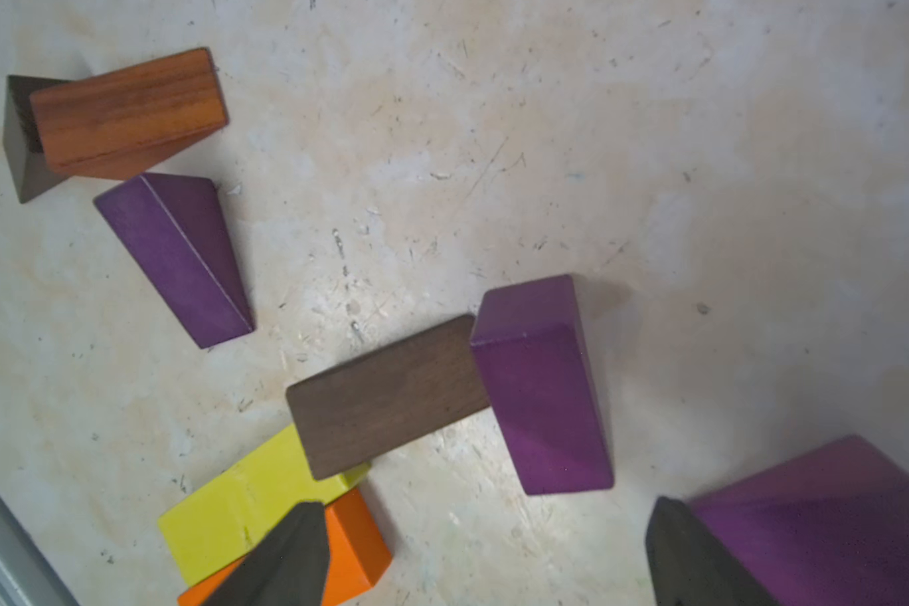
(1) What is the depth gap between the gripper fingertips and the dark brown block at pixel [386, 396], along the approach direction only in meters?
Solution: Along where the gripper points, the separation between its tips and the dark brown block at pixel [386, 396] is 0.048 m.
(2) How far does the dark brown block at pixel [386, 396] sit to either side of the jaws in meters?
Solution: For the fingers to line up with the dark brown block at pixel [386, 396], the hand should shift 0.035 m left.
